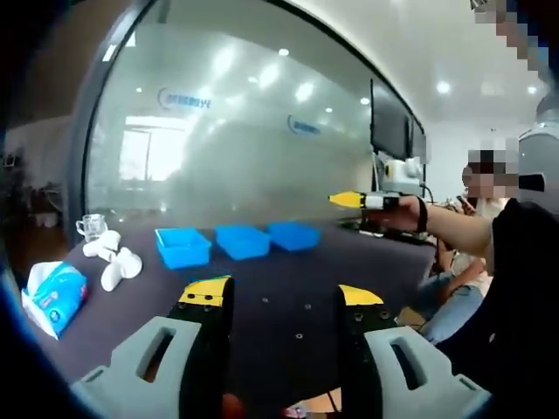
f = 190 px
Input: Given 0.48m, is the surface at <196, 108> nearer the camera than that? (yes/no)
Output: No.
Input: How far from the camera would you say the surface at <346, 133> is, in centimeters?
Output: 117.8cm.
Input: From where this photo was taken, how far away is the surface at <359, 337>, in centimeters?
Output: 5.5cm.
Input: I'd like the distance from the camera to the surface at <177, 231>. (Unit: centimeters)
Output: 47.4cm.
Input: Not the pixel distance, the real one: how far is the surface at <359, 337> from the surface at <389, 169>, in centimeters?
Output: 34.5cm.
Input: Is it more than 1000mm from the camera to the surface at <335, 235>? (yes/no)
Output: No.
